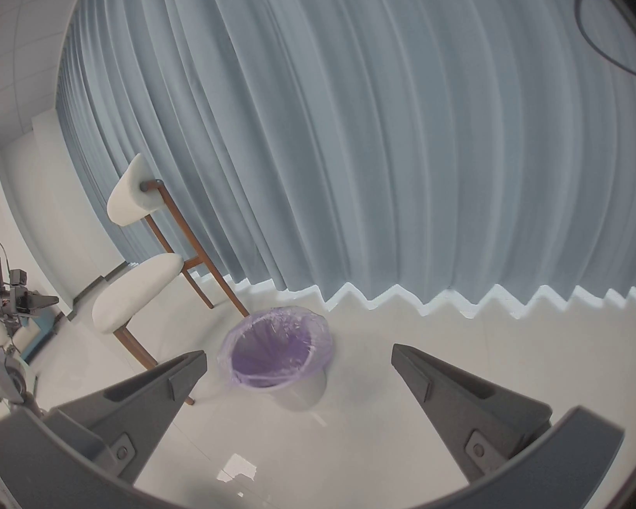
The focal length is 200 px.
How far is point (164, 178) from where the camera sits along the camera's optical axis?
0.839 m

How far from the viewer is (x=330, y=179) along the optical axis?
2.058 feet

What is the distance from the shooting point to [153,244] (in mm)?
1425

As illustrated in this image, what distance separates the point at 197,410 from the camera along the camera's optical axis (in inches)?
21.06

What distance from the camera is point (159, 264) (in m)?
0.583

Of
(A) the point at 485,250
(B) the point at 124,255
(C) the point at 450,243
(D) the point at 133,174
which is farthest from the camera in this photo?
(B) the point at 124,255

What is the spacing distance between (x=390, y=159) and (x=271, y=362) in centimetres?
65.5

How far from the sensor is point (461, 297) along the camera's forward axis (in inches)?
25.54

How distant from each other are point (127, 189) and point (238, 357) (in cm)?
53.0

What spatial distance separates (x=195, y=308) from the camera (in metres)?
1.049

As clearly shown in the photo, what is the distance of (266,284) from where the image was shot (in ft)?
3.521

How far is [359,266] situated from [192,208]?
882mm

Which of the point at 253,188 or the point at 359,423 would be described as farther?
the point at 253,188

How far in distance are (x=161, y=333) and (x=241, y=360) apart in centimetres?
88.3

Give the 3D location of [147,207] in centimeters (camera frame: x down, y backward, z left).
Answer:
(-13.2, -43.6, 47.0)

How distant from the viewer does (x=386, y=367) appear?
559 mm

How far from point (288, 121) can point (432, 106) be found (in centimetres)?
38.7

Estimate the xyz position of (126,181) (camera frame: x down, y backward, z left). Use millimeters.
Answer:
(-193, -369, 494)

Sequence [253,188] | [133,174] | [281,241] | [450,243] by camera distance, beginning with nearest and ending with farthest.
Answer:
[133,174]
[450,243]
[253,188]
[281,241]

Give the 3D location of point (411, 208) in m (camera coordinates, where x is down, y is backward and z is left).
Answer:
(-0.129, -0.538, -0.267)

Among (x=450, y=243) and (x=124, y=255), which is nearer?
(x=450, y=243)

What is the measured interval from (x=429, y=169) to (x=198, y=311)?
4.110 feet

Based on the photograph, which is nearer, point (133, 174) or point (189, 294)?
point (133, 174)
